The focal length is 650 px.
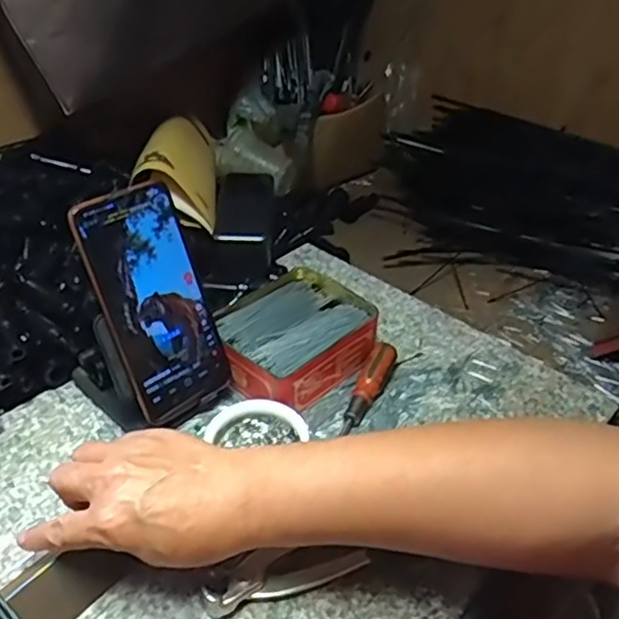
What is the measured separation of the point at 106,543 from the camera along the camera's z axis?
35.3 cm

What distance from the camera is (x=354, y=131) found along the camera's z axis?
88.9cm

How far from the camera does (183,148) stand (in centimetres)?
69.3

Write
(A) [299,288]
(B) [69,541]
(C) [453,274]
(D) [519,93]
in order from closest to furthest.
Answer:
(B) [69,541] < (A) [299,288] < (C) [453,274] < (D) [519,93]

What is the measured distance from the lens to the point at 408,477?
0.337 meters

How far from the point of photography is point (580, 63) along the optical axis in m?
0.794

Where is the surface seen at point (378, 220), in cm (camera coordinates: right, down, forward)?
(8.8, -11.3, 83.1)

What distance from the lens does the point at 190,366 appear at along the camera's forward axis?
1.643ft

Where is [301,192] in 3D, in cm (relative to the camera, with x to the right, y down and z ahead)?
(-1.1, -15.3, 85.6)

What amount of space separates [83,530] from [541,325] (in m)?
0.475

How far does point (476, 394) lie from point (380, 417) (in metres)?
0.088

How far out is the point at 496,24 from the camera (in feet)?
2.742

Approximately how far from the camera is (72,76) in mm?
594

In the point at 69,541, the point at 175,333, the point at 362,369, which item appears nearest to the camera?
the point at 69,541

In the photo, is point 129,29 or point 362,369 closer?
point 362,369

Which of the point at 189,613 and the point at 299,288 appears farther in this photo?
the point at 299,288

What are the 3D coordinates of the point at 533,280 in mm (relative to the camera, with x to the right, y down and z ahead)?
(248, -32, 722)

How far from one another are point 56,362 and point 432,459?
0.342 meters

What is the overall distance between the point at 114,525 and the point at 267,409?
0.550ft

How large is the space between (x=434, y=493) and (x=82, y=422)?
0.302 metres

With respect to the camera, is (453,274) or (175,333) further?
(453,274)

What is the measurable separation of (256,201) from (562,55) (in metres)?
0.430

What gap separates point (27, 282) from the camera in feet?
1.812
